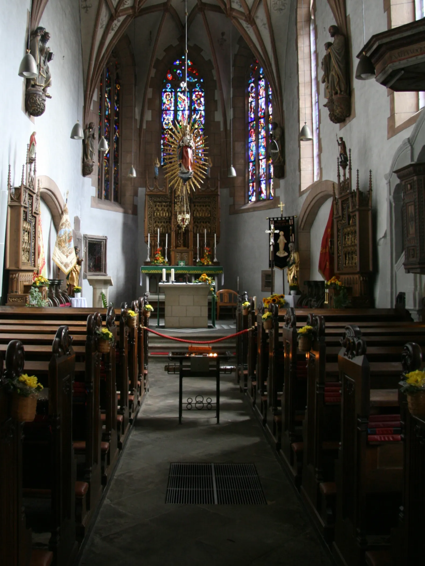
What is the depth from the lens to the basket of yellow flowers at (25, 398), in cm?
221.1
